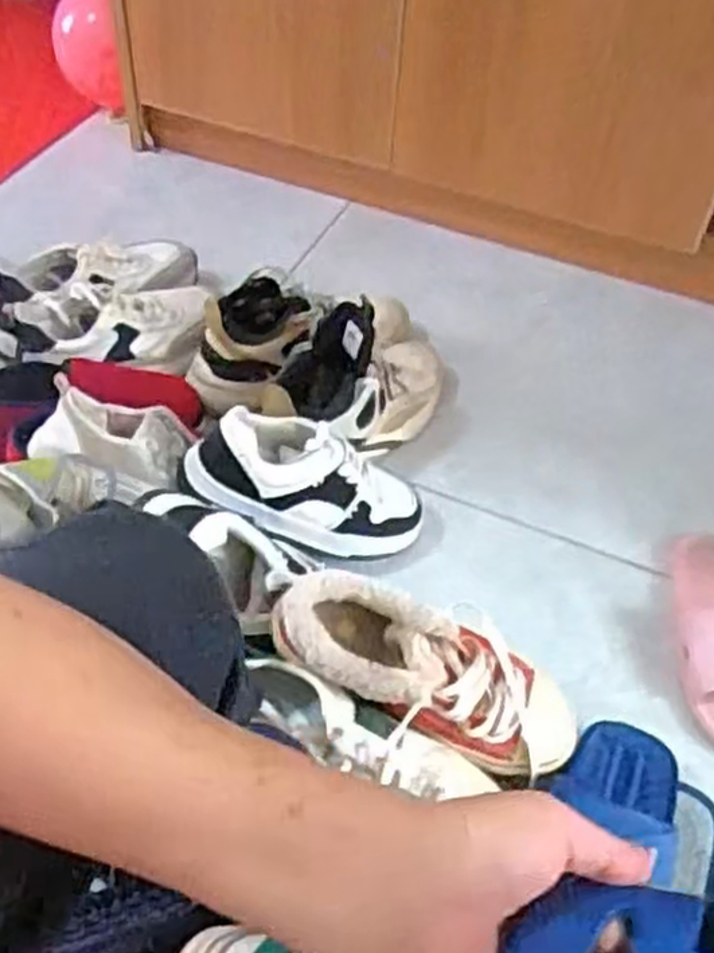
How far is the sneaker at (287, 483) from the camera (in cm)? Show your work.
Opposite edges: (203, 433), (418, 537)
Physical span across the line of sight ≈ 22.5 cm
Span in the image = √((418 − 203)² + (537 − 433)²) = 239 px
Focal length ≈ 930 px
Distance = focal length × physical span ÷ span in the image = 930 × 22.5 ÷ 239 = 87.6 cm
